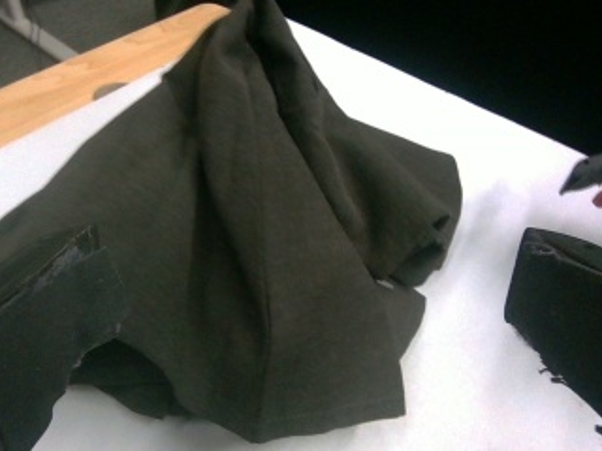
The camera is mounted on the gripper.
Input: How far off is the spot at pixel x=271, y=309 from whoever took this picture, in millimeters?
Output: Around 179 mm.
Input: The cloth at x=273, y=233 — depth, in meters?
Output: Approximately 0.189 m.
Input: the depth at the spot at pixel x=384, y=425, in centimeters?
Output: Around 23.6 cm.
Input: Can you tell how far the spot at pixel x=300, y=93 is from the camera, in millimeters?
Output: It's 228 mm away.
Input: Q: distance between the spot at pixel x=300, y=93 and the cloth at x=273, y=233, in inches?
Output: About 3.5 in apart.
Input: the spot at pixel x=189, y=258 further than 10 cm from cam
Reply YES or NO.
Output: YES
